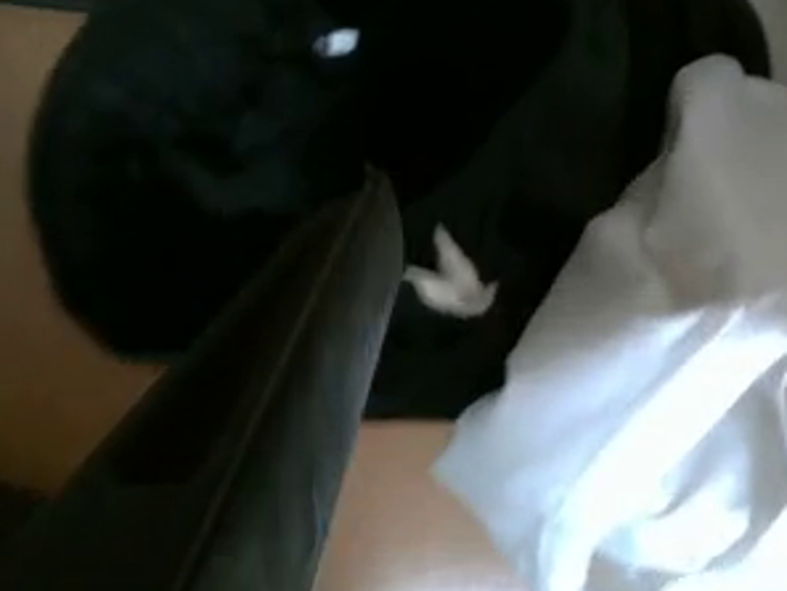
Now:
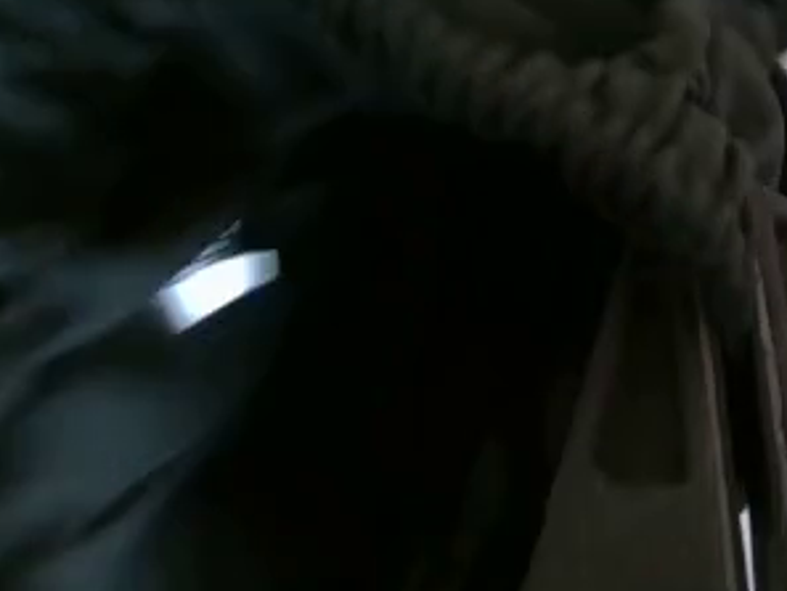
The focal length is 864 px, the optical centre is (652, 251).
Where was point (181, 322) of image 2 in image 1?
[327, 57]
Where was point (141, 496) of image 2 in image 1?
[303, 137]
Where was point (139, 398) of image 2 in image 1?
[307, 88]
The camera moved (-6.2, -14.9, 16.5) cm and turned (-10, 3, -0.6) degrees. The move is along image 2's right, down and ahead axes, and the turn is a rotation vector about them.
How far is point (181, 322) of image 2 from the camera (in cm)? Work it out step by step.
Same point in image 1: (327, 57)
Lens distortion: small
With the camera's turn undone = (327, 57) rotated by (10, -3, 0.6) degrees = (256, -120)
Shift in y = -120 - 322 = -442 px
Pixels from centre = -120 - 251 = -371 px
Depth = (focal length × move down - pixels from centre × move ahead) / shift = (864 × (-14.9) - (-371) × 16.5) / (-442) = (-12873.6 - (-6121.5)) / (-442) = -6752.1 / (-442) = 15.3 cm
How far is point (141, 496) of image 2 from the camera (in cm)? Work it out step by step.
Same point in image 1: (303, 137)
Lens distortion: small
With the camera's turn undone = (303, 137) rotated by (10, -3, 0.6) degrees = (236, -31)
Shift in y = -31 - 496 = -527 px
Pixels from centre = -31 - 251 = -282 px
Depth = (focal length × move down - pixels from centre × move ahead) / shift = (864 × (-14.9) - (-282) × 16.5) / (-527) = (-12873.6 - (-4653)) / (-527) = -8220.6 / (-527) = 15.6 cm
